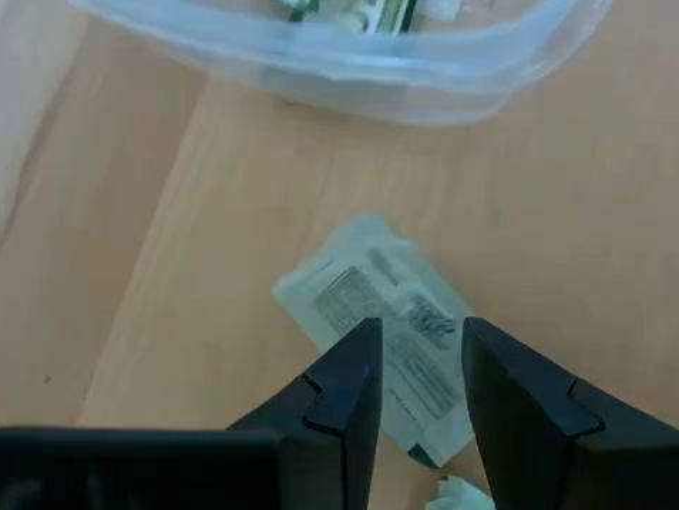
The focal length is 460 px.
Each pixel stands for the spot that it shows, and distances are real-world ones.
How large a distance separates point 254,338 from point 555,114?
3.89 inches

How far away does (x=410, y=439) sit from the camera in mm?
111

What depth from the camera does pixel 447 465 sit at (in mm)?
110

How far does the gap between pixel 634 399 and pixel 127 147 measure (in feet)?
0.51

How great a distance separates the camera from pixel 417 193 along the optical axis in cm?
12.1

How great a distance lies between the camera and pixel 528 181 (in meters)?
0.12

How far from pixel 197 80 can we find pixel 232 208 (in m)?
0.04

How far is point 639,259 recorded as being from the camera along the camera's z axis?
0.11 metres

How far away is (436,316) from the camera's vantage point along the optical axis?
113 mm

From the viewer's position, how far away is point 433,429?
11.0 cm

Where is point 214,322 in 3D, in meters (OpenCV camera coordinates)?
(-0.034, 0.019, 0.129)

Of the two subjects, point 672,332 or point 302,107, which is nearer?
point 672,332

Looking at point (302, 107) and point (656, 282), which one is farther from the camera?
point (302, 107)

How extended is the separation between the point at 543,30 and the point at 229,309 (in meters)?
0.11

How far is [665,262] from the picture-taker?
0.345 ft

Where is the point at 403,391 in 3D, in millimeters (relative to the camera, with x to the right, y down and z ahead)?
(16, 34, 113)

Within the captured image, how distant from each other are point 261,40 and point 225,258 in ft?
0.20

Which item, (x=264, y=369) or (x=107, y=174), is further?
(x=107, y=174)

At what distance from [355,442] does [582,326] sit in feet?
0.23

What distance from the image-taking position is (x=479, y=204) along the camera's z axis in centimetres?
11.7

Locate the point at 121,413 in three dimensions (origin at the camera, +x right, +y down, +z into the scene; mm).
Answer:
(-61, 44, 131)
